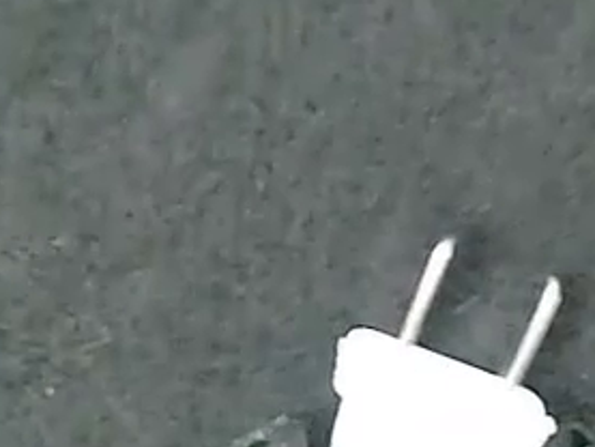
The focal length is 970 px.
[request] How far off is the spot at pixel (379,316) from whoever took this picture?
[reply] ~11.0 cm
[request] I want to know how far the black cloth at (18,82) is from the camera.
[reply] ~10.9 cm
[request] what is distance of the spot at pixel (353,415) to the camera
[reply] ~11.2 cm
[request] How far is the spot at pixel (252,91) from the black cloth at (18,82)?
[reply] ~2.5 cm
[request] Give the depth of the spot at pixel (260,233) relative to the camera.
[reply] ~10.9 cm
